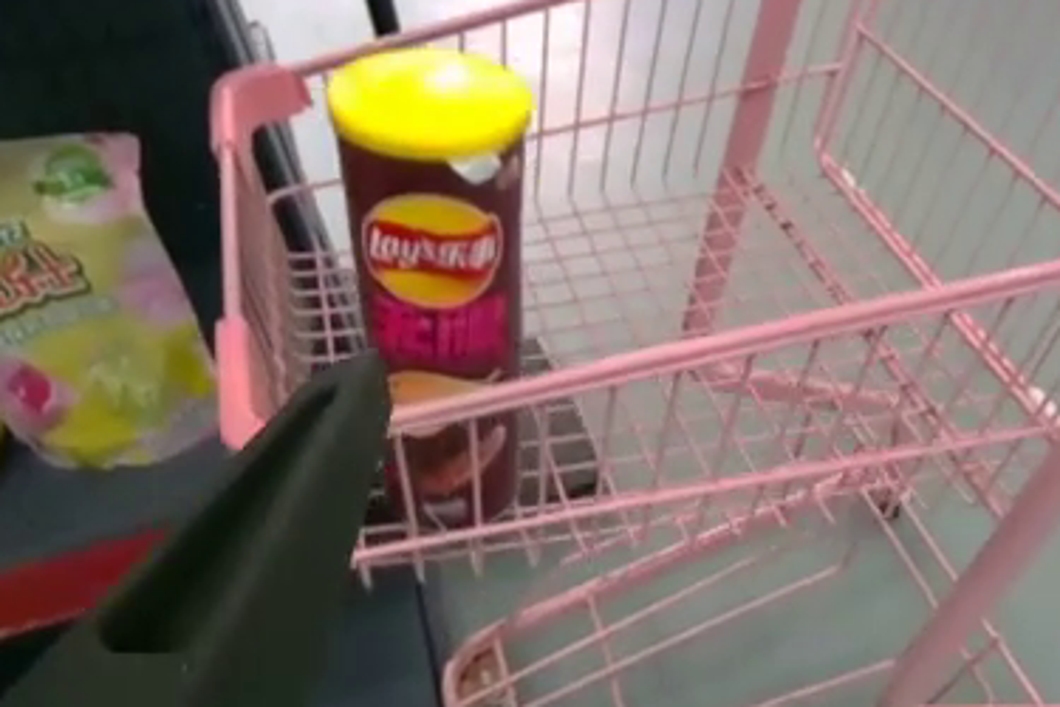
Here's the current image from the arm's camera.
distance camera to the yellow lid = 30.1 centimeters
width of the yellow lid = 6.6 centimeters
